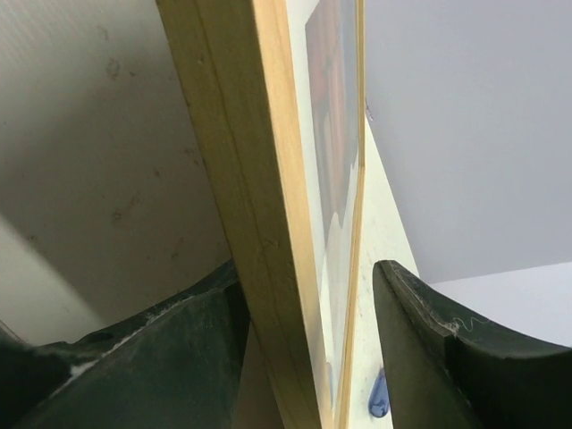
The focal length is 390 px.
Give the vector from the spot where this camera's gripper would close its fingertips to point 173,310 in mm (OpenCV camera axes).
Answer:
(-35, 4, -59)

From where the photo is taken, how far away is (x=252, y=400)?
21.8 centimetres

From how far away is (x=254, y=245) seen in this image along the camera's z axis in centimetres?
8.8

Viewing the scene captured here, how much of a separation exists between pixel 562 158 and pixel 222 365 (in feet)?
2.792

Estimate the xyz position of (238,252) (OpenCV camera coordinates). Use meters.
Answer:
(-0.011, 0.009, 0.090)

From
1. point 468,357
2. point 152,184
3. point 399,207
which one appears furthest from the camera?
point 399,207

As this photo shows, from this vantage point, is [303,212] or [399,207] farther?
[399,207]

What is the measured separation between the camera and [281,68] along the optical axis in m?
0.074

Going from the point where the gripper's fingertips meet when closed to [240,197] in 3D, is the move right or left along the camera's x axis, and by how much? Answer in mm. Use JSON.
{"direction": "left", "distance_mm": 19}

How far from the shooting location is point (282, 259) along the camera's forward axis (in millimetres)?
89

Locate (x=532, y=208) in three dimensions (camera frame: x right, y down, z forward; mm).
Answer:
(535, -13, 795)

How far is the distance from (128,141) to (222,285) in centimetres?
11.0

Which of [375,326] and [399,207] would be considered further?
[399,207]

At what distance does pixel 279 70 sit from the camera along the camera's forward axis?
0.073 metres

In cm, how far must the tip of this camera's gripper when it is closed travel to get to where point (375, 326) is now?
37.1

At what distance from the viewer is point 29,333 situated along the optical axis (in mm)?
131

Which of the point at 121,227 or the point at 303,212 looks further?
the point at 121,227

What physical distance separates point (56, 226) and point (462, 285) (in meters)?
0.957

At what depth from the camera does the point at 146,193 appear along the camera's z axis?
0.622ft

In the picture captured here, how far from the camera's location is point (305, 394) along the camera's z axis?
11.9cm

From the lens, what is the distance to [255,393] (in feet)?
0.723

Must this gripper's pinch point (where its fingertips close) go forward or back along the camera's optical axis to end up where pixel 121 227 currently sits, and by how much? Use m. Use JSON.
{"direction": "forward", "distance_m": 0.024}

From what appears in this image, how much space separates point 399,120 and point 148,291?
0.712m

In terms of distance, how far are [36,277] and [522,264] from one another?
98.7 centimetres

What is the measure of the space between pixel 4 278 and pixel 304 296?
9.7 cm

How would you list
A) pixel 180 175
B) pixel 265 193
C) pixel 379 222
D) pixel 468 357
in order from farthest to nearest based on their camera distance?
pixel 379 222
pixel 180 175
pixel 265 193
pixel 468 357

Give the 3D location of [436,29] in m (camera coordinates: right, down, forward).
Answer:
(0.271, -0.334, 0.673)
